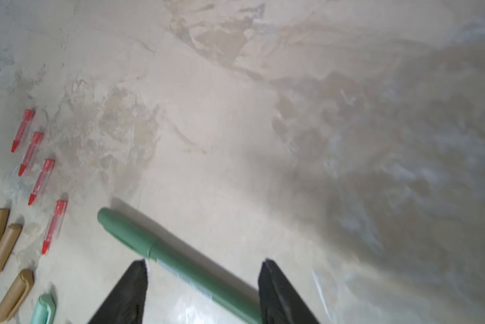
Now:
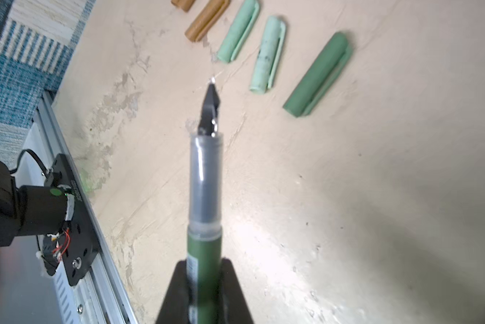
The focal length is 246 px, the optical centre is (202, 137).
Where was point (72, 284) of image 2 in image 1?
out of view
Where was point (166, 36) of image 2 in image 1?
out of view
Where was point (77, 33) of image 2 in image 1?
out of view
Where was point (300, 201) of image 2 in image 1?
out of view
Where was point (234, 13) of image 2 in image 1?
[38, 297]
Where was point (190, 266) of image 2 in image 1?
moved
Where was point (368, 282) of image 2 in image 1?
out of view
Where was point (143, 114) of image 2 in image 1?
out of view
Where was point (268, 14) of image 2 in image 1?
[62, 315]
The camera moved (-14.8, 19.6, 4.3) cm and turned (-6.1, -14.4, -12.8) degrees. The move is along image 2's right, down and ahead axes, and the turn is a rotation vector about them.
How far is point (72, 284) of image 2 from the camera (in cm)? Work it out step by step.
Same point in image 1: out of view, so can't triangulate
Depth: about 31.5 cm
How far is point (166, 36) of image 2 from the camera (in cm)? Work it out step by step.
Same point in image 1: out of view, so can't triangulate
Depth: about 30.1 cm
